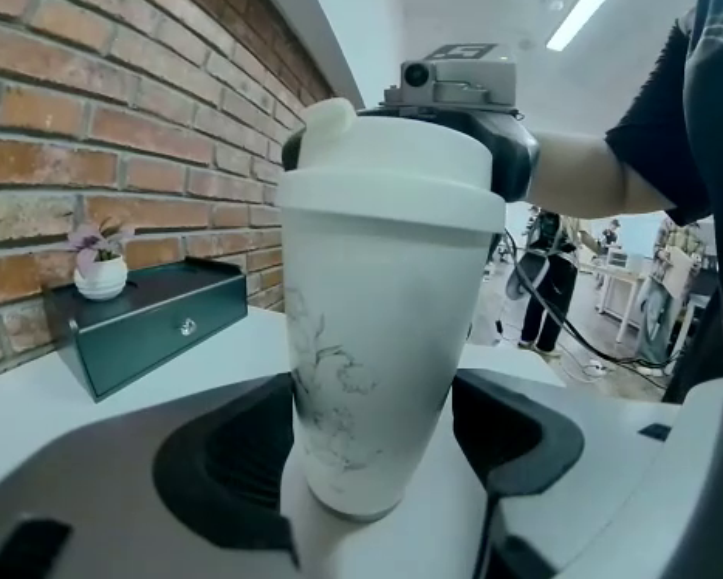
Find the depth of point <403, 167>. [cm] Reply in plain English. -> The camera is 4.9 centimeters from point <403, 167>.
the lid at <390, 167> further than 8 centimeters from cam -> no
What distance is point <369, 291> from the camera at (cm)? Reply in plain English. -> Estimated at 5.7 centimeters.
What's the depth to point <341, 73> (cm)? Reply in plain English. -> The camera is 59.3 centimeters from point <341, 73>.
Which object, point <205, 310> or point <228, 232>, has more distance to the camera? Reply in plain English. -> Looks like point <228, 232>.
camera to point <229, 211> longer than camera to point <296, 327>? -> yes
